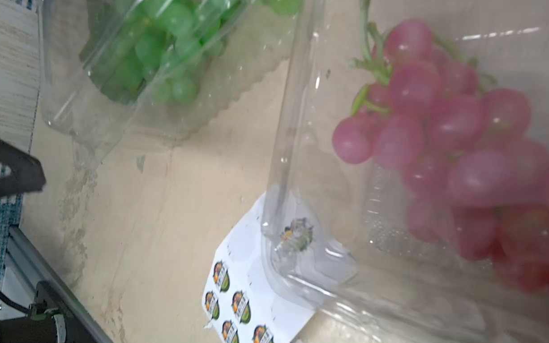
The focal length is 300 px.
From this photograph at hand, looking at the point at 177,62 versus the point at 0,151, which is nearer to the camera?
the point at 0,151

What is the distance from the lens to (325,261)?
17.3 centimetres

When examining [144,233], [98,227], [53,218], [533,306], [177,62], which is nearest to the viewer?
[533,306]

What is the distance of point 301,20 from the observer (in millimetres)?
209

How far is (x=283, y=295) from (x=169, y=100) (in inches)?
7.27

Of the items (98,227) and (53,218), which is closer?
(98,227)

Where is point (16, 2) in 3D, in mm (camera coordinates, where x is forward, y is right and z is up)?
(558, -437, 264)

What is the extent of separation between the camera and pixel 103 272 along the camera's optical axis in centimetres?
33.5

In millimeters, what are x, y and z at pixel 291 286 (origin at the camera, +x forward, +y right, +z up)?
(176, 10, -65)

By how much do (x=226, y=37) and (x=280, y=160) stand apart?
10.2 centimetres

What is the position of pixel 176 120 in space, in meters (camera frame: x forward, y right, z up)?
(0.277, -0.087, 0.041)

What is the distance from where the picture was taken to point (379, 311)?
0.149 meters

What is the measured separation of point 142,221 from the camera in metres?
0.299

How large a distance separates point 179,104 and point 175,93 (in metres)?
0.011

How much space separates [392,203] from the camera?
0.503 ft

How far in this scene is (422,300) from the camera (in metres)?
0.137

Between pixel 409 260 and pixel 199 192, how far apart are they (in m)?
0.168

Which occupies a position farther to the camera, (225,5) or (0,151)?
(225,5)

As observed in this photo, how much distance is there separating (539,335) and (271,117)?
0.176m

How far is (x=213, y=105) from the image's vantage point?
0.251 m

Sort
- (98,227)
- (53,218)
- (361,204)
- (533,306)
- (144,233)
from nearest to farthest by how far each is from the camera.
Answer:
(533,306) < (361,204) < (144,233) < (98,227) < (53,218)

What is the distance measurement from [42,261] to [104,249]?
0.206m

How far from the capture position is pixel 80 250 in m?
0.379
